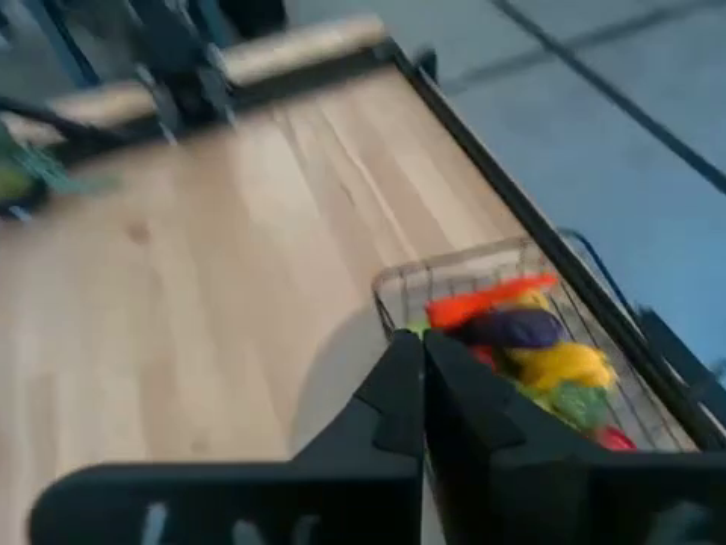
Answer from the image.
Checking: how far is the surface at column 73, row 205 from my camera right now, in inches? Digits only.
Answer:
29.3
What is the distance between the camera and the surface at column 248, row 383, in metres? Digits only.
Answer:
0.559
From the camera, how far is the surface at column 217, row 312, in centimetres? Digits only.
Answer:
61.7
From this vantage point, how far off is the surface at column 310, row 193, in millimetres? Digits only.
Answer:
722
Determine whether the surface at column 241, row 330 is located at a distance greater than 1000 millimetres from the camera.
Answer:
no
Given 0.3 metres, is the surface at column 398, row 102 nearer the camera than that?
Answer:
no
